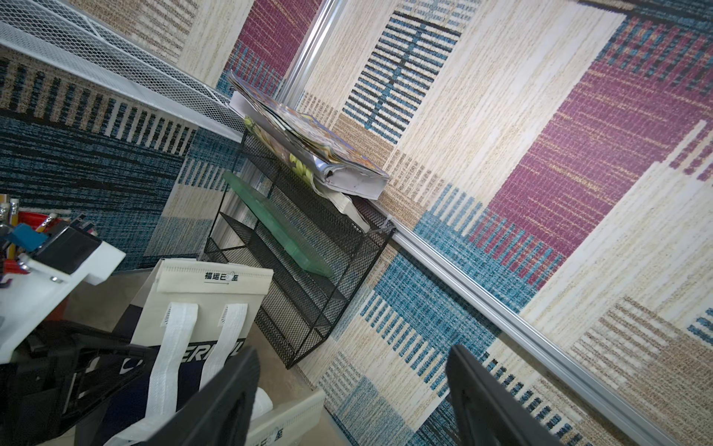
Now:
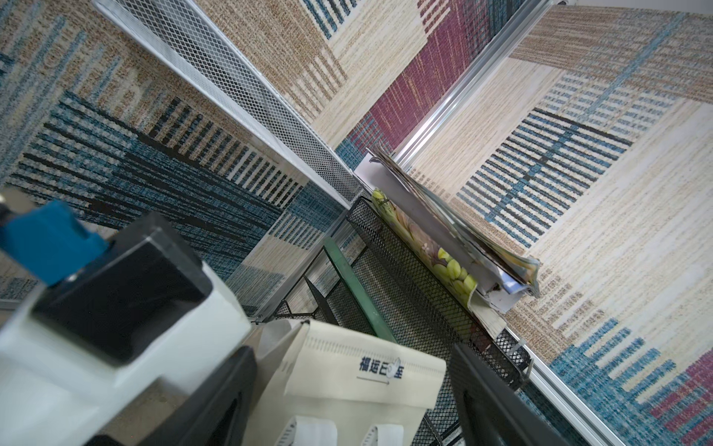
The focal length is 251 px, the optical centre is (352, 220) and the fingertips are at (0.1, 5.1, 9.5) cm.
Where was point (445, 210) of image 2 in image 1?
[279, 121]
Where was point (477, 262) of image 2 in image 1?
[304, 157]
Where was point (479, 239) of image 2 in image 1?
[298, 137]
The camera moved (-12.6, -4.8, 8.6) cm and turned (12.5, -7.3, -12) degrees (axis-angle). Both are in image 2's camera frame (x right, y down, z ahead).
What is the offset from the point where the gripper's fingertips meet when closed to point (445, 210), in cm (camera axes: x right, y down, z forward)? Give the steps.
Same point in image 1: (279, 121)
Lens distortion: small
With the camera's turn undone = (279, 121) rotated by (-12.5, 7.3, 12) degrees = (331, 173)
Shift in x = 331 - 445 = -114 px
Pixels from centre = 331 - 352 = -21 px
Depth = (focal length × move right - pixels from centre × move ahead) / shift = (251 × (-12.6) - (-21) × 8.6) / (-114) = (-3162.6 - (-180.6)) / (-114) = -2982 / (-114) = 26.2 cm
Right of the camera = (x - centre x) × depth / focal length = (445 - 352) × 26.2 / 251 = 9.7 cm
Down from the camera = (y - centre y) × depth / focal length = (210 - 220) × 26.2 / 251 = -1.0 cm
Offset = (right, down, depth) - fingertips = (9.7, -1.0, 26.2) - (0.1, 5.1, 9.5) = (9.6, -6.1, 16.7) cm
Is that point where the fingertips would close? no
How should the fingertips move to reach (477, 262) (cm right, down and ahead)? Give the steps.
Same point in image 1: (304, 157)
Lens distortion: small
With the camera's turn undone = (304, 157) rotated by (-12.5, 7.3, 12) degrees = (345, 208)
Shift in x = 345 - 477 = -132 px
Pixels from centre = 345 - 352 = -7 px
Depth = (focal length × move right - pixels from centre × move ahead) / shift = (251 × (-12.6) - (-7) × 8.6) / (-132) = (-3162.6 - (-60.2)) / (-132) = -3102.4 / (-132) = 23.5 cm
Right of the camera ≈ 11.7 cm
Down from the camera ≈ 3.7 cm
Offset = (right, down, depth) - fingertips = (11.7, 3.7, 23.5) - (0.1, 5.1, 9.5) = (11.6, -1.4, 14.0) cm
Is that point where the fingertips would close? no
